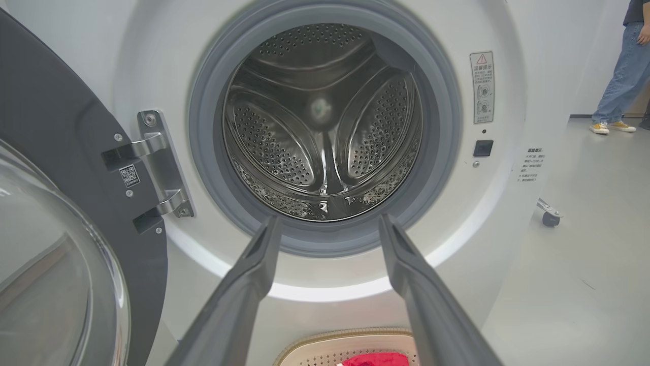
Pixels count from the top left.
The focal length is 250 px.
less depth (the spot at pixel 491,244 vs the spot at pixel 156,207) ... the spot at pixel 156,207
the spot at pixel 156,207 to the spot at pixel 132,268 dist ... 0.071 meters
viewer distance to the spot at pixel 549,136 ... 0.274 meters
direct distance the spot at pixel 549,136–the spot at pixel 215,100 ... 0.383 meters
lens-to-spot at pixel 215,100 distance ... 0.273 meters
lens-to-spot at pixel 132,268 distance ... 0.250 meters
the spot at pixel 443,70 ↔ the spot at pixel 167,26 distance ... 0.280 meters
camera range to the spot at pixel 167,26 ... 0.227 meters
